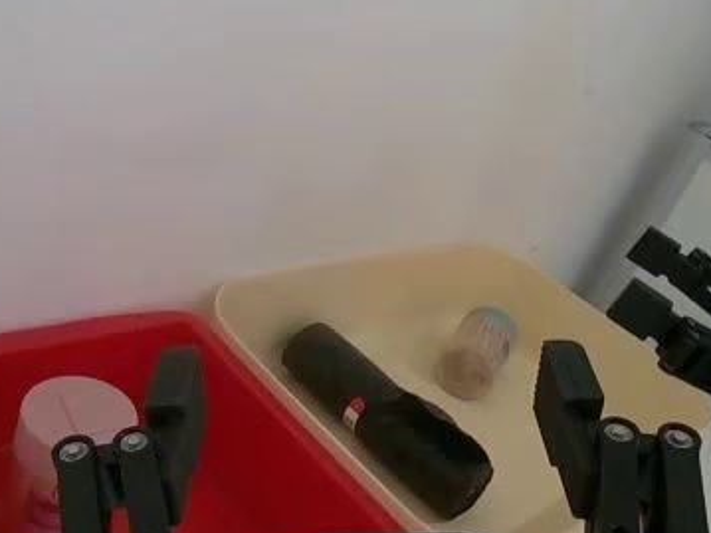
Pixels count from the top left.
Can you tell how far pixel [22, 179] is from the camera? Give it in metres. Leave out the unit.
Answer:
0.354
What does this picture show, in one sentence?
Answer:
A robot gripper's black fingers are held over a red bin and a cream bin that have a few objects in them.
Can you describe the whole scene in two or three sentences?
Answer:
Two plastic bins, one red and one cream, sit side by side in front of a pale wall. The red one holds a container with a pale pink top, while the cream one holds a dark rolled item with a small red and white label and a small cylindrical container. Black gripper fingers reach in from the bottom of the view, and more black mechanical parts show at the right.
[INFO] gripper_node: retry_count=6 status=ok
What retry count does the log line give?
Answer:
6 retries
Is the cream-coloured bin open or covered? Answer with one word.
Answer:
Open
